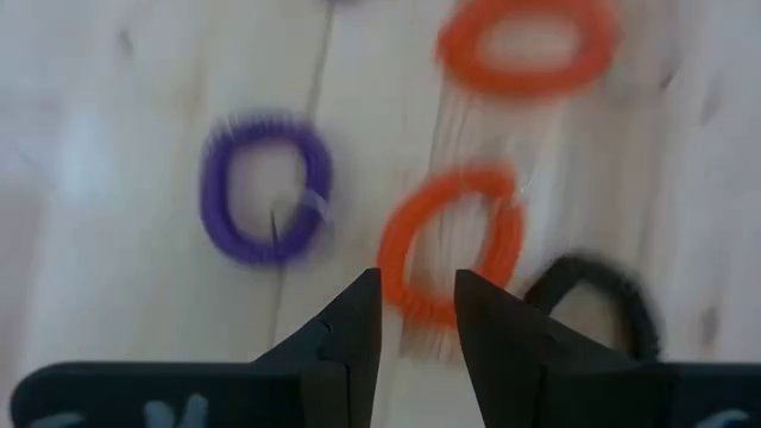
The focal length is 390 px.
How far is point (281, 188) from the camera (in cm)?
14.0
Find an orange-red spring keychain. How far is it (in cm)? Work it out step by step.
Position in the image: (508, 82)
Edge pixels: (438, 48), (614, 48)
Size in pixels = 614 - 438 = 176 px
Real size ≈ 6.2 cm
Distance = focal length · real size / size in pixels = 390 · 6.2 / 176 = 13.7 cm
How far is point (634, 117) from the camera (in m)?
0.137
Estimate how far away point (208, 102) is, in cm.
14.5
